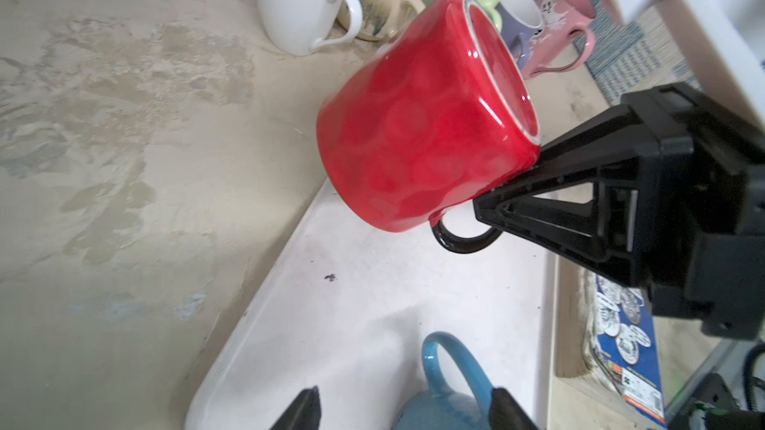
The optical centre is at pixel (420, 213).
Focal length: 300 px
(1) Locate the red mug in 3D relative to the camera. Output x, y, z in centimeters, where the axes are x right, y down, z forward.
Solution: (0.8, -3.2, 12.0)
